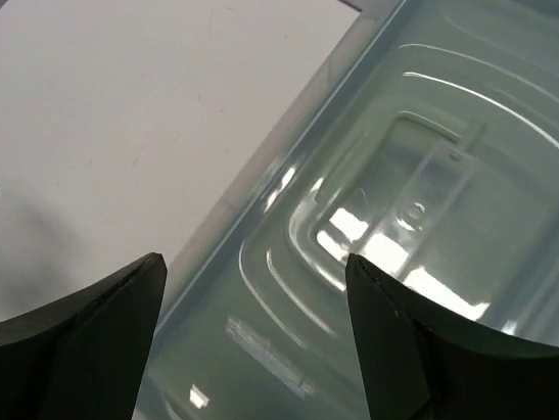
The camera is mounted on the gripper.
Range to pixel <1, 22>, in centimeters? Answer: Roughly 60.8cm.
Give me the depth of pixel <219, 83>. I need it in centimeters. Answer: Roughly 50.3cm.
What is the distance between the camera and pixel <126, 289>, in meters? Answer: The camera is 0.108m from pixel <126, 289>.
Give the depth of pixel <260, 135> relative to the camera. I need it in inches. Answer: The camera is 18.7in from pixel <260, 135>.
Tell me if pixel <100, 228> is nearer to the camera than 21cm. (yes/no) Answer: No.
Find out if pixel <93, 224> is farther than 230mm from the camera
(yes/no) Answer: Yes.
